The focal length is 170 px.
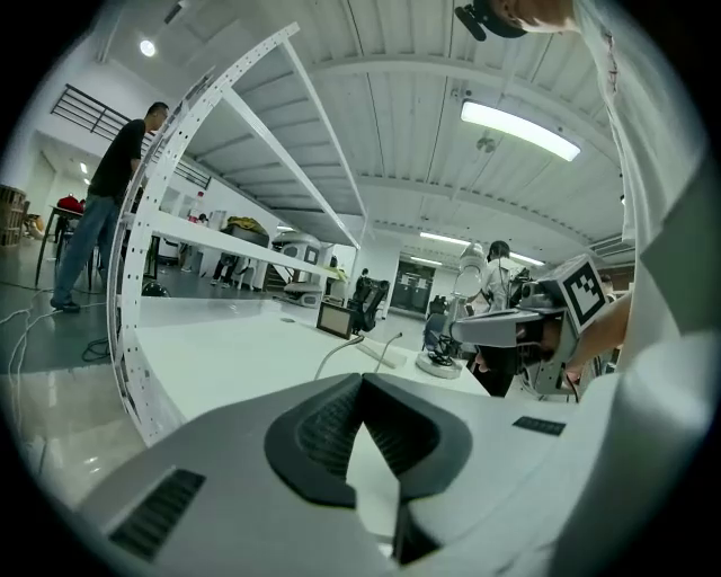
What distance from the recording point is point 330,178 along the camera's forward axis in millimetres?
1345

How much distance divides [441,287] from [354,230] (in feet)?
10.057

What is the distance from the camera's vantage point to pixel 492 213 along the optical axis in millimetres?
2651

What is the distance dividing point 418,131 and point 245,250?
2.288 metres

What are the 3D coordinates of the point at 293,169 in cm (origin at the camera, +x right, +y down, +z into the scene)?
(-29.3, -51.8, 64.5)

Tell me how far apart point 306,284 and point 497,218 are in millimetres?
3701

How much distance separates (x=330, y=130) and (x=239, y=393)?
4.128ft

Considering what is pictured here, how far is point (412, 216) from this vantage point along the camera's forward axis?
12.570 ft

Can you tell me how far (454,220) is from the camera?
3.416 metres

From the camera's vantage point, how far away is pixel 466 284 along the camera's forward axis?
29.4 centimetres

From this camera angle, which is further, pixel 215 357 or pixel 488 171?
pixel 488 171

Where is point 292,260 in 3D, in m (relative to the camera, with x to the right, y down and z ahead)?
(-0.337, -0.125, 0.818)

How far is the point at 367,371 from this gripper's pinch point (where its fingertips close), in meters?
0.327

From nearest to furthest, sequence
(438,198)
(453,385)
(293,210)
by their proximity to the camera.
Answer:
(453,385)
(293,210)
(438,198)

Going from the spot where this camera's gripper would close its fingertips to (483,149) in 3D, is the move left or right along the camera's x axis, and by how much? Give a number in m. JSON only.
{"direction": "right", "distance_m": 1.194}

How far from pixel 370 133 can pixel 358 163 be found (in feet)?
2.241

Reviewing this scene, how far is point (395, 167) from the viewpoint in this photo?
7.668 feet

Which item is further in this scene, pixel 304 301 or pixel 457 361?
pixel 304 301

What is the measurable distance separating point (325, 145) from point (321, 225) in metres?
0.658

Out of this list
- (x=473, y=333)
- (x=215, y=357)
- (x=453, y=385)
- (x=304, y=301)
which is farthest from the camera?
(x=304, y=301)

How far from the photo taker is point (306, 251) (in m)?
1.280

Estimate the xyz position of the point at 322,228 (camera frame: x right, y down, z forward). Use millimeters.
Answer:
(-341, -537, 1521)

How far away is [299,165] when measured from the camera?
1.212 meters

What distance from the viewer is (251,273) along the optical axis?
3.454 meters

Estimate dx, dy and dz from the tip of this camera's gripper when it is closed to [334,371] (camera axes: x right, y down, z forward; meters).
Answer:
(-0.066, 0.143, 0.253)

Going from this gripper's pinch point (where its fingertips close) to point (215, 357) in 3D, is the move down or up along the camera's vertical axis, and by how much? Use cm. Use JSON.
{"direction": "down", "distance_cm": 9.1}

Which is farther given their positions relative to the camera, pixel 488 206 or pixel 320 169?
pixel 488 206
